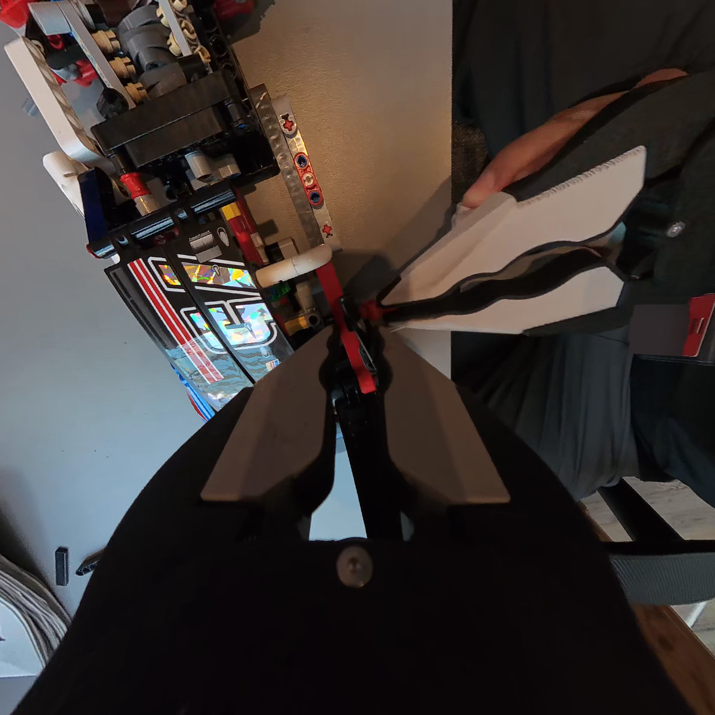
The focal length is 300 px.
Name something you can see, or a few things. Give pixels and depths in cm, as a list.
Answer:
- small red pin (369, 307): 14.1 cm
- flat red plastic beam (350, 348): 14.2 cm

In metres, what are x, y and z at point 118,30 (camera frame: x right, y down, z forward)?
(-0.085, -0.116, 0.106)

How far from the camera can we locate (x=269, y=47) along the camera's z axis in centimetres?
13.9

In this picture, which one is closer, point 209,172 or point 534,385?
point 209,172

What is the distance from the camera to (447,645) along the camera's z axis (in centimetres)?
4.2

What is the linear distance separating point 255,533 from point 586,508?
1.395 meters

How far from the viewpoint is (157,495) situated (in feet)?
0.211

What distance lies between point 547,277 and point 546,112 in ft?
0.683

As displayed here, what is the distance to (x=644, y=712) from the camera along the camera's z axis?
0.038 m

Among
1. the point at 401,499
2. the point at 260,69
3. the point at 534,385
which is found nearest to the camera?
the point at 401,499

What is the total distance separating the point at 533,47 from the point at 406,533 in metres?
0.344

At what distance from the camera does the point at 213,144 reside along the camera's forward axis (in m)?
0.113

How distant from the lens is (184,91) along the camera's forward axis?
102 mm

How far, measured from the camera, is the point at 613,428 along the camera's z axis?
0.367 metres

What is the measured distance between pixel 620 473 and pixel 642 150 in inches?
17.49

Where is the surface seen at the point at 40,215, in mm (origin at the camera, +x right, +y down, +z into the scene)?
(-168, -75, 159)

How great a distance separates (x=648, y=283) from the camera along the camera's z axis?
0.412ft

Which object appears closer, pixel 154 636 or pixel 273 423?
pixel 154 636
